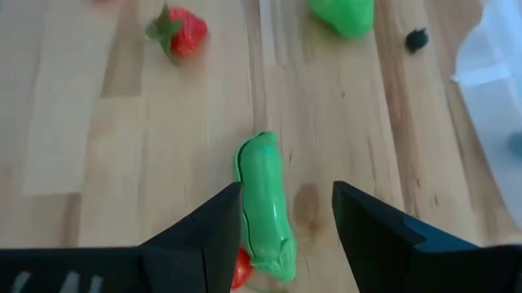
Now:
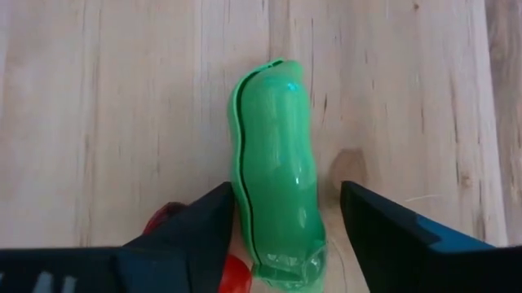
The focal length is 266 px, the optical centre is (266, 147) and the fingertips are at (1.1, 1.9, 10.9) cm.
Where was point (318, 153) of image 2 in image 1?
[287, 189]
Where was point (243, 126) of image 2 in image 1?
[241, 174]
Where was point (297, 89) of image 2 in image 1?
[273, 150]
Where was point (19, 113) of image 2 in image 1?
[94, 170]
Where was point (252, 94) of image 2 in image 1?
[247, 154]
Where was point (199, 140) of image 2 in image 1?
[212, 186]
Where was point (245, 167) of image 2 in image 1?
[244, 199]
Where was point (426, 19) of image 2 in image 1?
[351, 101]
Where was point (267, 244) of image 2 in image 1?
[260, 244]
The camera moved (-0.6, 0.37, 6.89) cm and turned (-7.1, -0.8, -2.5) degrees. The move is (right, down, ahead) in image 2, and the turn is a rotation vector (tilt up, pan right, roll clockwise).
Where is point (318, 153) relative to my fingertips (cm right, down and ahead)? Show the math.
Same point in image 1: (287, 189)
Lens distortion: small
Without the rotation = (287, 189) rotated by (7.1, 0.8, 2.5) degrees = (289, 157)
Shift in x = 289 - 318 = -29 px
Pixels from centre = 289 - 266 = 23 px
Depth = (focal length * move right - pixels from centre * move ahead) / shift = (266 * (-0.6) - 23 * 6.89) / (-29) = (-159.6 - 158.47) / (-29) = -318.07 / (-29) = 11.0 cm
Right of the camera = (x - centre x) * depth / focal length = (318 - 266) * 11.0 / 266 = 2.2 cm
Down from the camera = (y - centre y) * depth / focal length = (153 - 147) * 11.0 / 266 = 0.2 cm
Offset = (right, down, depth) - fingertips = (2.2, 0.2, 11.0) - (1.1, 1.9, 10.9) = (1.1, -1.7, 0.1) cm
Between the fingers? maybe
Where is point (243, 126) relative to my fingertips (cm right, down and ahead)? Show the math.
Same point in image 1: (241, 174)
Lens distortion: small, but the point shifts too little to triangulate reliably
Depth by eye: about 9.1 cm
Right of the camera = (x - centre x) * depth / focal length = (243 - 266) * 9.1 / 266 = -0.8 cm
Down from the camera = (y - centre y) * depth / focal length = (126 - 147) * 9.1 / 266 = -0.7 cm
Offset = (right, down, depth) - fingertips = (-0.8, -0.7, 9.1) - (1.1, 1.9, 10.9) = (-1.9, -2.6, -1.8) cm
Between the fingers? no
